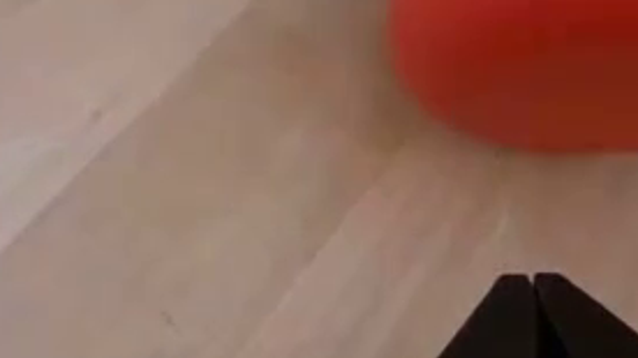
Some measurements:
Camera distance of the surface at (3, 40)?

Close to 16.8 centimeters.

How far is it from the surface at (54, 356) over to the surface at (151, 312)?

It comes to 1.8 centimeters.

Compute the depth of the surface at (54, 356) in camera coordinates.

The depth is 14.8 centimeters.

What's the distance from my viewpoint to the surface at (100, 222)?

The camera is 15.7 centimeters from the surface at (100, 222).

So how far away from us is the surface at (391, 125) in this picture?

16.7 centimeters from the camera.

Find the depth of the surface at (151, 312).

15.1 centimeters from the camera.

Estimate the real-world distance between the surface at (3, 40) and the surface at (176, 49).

They're about 3.4 centimeters apart.

